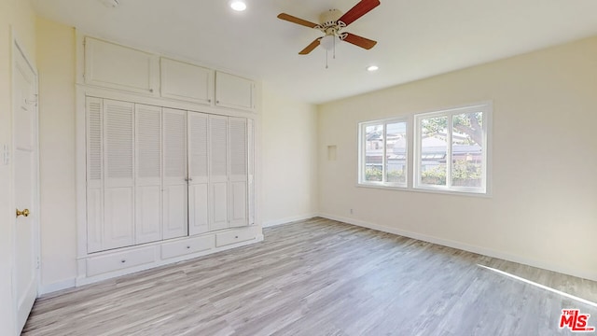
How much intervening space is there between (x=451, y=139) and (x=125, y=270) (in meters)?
4.98

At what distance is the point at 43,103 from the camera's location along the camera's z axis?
2.56m

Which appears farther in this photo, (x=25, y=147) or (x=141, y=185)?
(x=141, y=185)

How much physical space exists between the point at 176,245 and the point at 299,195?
117 inches

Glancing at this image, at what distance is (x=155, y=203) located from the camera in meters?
3.25

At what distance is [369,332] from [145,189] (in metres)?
2.96

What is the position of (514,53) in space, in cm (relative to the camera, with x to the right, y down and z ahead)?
(281, -149, 325)

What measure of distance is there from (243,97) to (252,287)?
9.25 feet

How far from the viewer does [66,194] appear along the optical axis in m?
2.69

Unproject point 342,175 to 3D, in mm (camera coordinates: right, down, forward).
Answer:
(1007, 159, 5676)

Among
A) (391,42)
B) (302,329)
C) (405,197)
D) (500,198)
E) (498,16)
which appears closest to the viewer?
(302,329)

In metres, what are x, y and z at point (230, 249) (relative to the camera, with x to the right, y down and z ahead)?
(-1.05, 1.27, 3.88)

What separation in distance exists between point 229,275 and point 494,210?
3721 mm

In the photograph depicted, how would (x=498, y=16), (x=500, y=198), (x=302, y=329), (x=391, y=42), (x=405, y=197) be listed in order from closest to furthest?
(x=302, y=329) → (x=498, y=16) → (x=391, y=42) → (x=500, y=198) → (x=405, y=197)

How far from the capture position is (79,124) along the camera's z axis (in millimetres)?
2738

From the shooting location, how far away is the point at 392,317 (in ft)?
7.17

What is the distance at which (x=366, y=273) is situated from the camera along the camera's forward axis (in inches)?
120

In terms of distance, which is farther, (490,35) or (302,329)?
(490,35)

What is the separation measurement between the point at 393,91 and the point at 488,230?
275cm

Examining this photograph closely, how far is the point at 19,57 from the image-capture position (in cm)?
194

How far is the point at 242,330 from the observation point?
2.01m

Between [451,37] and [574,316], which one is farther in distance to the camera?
[451,37]

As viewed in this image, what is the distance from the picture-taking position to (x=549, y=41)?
116 inches
